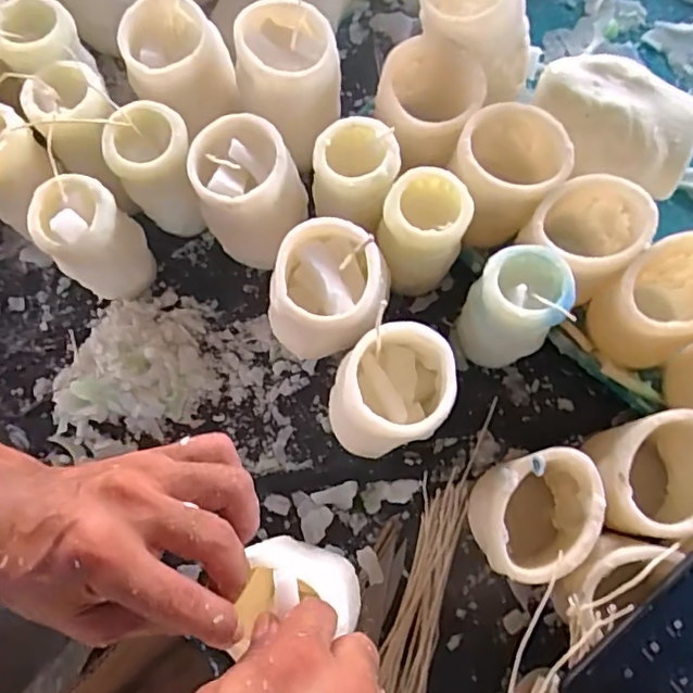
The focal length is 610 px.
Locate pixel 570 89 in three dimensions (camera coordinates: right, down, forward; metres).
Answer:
(0.157, -0.180, 0.424)

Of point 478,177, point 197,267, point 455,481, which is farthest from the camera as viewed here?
point 197,267

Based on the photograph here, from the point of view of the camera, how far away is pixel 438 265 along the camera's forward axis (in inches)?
15.46

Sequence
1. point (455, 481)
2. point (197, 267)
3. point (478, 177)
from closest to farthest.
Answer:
point (478, 177) → point (455, 481) → point (197, 267)

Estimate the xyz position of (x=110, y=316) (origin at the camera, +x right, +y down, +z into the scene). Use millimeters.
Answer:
(-177, -22, 453)

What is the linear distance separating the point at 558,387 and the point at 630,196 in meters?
0.139

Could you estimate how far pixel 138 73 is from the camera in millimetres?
386

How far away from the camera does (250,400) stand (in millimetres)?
445

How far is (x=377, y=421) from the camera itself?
0.332 m

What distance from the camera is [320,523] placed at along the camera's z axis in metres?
0.418

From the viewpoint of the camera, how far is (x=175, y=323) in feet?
1.473

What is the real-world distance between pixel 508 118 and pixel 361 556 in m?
0.309

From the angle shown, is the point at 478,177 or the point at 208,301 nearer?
the point at 478,177

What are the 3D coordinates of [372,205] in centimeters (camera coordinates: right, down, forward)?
(1.6, -9.0, 38.5)

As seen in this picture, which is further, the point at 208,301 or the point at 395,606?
the point at 208,301

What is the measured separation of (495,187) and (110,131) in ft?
0.788

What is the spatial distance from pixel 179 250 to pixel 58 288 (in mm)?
95

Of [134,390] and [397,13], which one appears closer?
[134,390]

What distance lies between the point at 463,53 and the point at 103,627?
0.398m

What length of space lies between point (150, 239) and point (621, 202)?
13.24 inches

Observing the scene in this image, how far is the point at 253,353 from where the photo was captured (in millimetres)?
452

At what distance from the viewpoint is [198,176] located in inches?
14.56

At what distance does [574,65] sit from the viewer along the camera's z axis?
438mm
